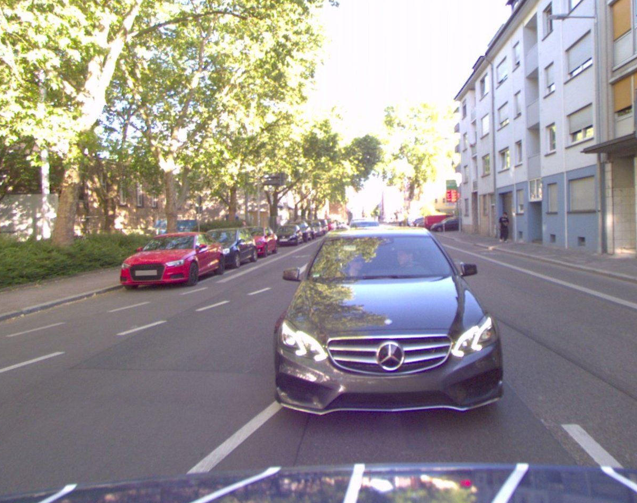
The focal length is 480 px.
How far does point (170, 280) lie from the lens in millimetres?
12349

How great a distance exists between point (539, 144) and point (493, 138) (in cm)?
725

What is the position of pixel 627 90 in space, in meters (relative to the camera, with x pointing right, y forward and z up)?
(10.33, 14.80, 5.34)

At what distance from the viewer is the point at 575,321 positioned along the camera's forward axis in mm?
7408

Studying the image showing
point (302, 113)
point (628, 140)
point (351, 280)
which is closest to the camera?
point (351, 280)

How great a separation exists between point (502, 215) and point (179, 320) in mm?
26759

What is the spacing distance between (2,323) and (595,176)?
18.4m

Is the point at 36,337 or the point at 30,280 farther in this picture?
the point at 30,280

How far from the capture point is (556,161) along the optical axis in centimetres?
2075

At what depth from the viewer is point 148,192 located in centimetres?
4881

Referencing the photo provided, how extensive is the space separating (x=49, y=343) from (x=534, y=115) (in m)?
23.5

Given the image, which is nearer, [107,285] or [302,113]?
[107,285]

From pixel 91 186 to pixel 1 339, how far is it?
38850mm

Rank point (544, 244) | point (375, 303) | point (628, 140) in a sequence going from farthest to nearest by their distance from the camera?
1. point (544, 244)
2. point (628, 140)
3. point (375, 303)

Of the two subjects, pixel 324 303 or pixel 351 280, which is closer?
pixel 324 303

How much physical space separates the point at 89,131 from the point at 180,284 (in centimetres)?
680

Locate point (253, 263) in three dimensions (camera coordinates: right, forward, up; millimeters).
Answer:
(-2518, 20200, -444)

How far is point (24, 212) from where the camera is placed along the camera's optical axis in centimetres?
3906

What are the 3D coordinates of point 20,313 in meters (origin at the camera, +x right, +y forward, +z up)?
(-5.84, 10.28, -1.19)

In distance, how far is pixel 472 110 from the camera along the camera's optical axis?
38238 mm

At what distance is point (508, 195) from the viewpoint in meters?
29.7

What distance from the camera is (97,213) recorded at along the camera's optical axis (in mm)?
44783

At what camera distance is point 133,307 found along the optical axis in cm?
1092
